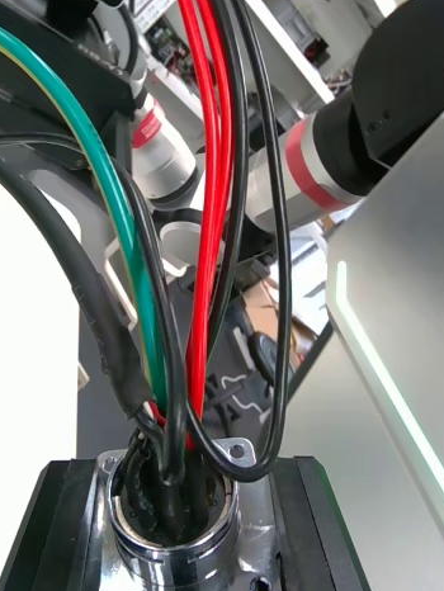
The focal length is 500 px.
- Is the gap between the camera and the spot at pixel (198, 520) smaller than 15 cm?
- Yes.
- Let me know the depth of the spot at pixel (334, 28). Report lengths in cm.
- 229.8 cm.
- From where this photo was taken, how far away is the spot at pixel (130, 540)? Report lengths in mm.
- 90 mm.
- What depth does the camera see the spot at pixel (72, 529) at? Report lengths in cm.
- 9.5 cm.
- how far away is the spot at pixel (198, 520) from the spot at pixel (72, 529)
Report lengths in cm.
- 2.4 cm.
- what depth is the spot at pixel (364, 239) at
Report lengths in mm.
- 260 mm.
